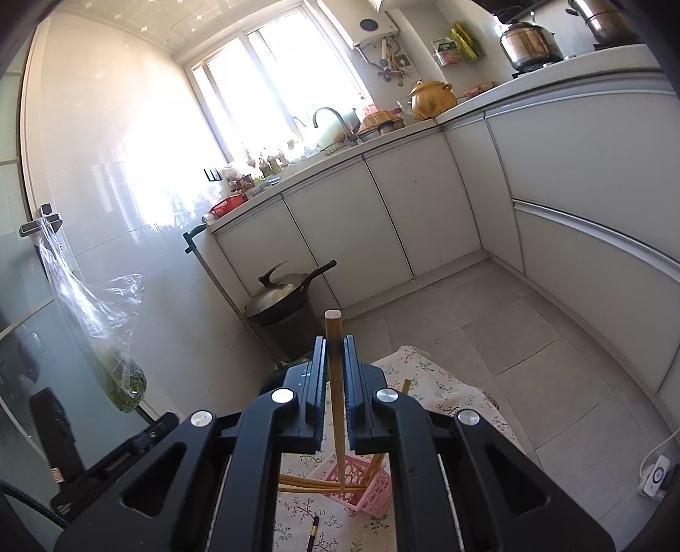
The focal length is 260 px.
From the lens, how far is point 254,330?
1.07m

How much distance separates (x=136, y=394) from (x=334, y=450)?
374 mm

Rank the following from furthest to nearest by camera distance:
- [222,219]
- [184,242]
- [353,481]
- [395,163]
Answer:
[222,219], [395,163], [184,242], [353,481]

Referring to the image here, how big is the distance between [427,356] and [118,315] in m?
0.94

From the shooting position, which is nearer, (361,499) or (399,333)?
(361,499)

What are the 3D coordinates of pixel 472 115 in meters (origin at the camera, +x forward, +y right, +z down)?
(0.686, 0.479, -0.577)

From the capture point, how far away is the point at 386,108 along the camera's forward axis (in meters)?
1.38

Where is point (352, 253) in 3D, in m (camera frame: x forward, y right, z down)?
(1.223, 0.083, -0.129)

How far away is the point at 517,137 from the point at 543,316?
622 mm

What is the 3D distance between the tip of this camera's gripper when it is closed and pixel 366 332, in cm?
113.5

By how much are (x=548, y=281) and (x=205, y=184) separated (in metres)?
1.68

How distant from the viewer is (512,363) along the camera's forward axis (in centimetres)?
66.1

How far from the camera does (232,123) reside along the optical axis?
60.43 inches

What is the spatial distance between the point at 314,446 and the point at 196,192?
4.577 ft

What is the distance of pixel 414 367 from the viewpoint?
0.54 meters

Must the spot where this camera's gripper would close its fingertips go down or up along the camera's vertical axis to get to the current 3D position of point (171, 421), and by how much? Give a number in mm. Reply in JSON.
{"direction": "down", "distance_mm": 99}

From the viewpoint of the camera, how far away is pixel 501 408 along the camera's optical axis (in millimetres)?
558

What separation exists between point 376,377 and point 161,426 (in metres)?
0.22

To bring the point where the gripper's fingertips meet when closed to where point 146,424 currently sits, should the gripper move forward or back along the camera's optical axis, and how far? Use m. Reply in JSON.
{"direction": "forward", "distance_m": 0.271}

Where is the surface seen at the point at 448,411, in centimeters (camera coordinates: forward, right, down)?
(40.2, 20.6, 23.9)

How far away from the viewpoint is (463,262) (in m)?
1.24

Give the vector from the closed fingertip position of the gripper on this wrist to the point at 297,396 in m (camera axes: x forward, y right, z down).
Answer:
(-0.053, -0.013, 0.000)

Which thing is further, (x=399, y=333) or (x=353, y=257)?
(x=353, y=257)

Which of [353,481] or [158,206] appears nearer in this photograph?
[353,481]

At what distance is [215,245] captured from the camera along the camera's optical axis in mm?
1182

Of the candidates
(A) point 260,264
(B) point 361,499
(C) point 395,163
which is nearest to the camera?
(B) point 361,499

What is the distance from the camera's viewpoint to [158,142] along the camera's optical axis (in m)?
0.90
